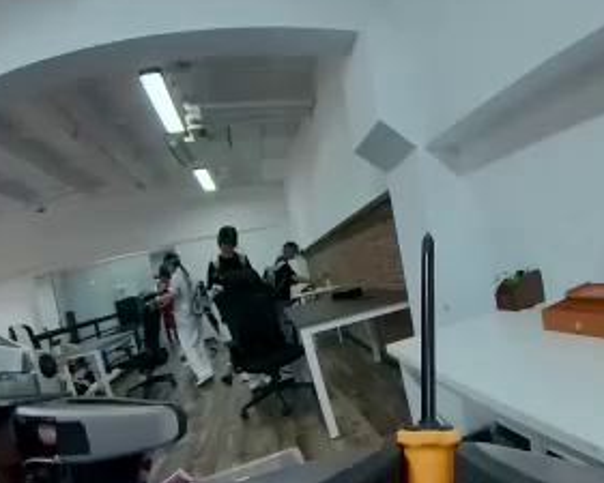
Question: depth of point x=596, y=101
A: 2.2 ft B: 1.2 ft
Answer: A

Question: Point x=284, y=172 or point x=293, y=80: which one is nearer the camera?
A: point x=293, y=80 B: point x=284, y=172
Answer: A

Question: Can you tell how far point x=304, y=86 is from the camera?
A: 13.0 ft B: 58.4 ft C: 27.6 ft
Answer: A

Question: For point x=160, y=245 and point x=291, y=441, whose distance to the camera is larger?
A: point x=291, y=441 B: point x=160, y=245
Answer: B

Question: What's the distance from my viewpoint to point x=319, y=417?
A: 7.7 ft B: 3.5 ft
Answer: A

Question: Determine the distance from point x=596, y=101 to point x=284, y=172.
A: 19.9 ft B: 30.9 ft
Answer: A

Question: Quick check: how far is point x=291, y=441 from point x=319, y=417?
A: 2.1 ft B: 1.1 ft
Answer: B

